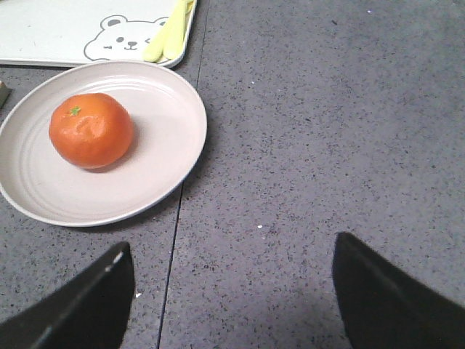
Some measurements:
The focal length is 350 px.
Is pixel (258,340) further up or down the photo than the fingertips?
Down

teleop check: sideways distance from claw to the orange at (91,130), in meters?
0.119 m to the left

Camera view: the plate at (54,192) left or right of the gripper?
Left

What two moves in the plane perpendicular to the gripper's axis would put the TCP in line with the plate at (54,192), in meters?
0.162 m to the left, then 0.065 m down

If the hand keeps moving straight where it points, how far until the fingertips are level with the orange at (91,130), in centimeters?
19.7 cm

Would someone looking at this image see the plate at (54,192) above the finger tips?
Yes

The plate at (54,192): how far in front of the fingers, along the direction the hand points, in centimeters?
20.1 cm

